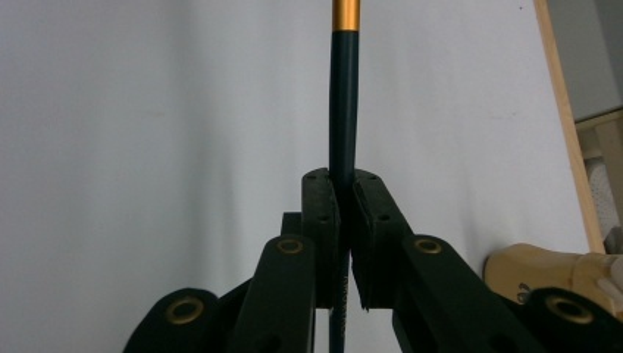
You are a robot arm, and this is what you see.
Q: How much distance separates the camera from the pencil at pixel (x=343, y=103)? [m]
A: About 0.089 m.
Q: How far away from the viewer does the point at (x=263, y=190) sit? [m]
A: About 0.178 m.
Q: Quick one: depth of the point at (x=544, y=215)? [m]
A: About 0.315 m.
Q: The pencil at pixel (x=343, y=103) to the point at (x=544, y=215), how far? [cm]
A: About 32.2 cm.
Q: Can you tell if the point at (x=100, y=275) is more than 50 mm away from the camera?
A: Yes.
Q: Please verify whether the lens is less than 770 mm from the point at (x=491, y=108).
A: Yes.
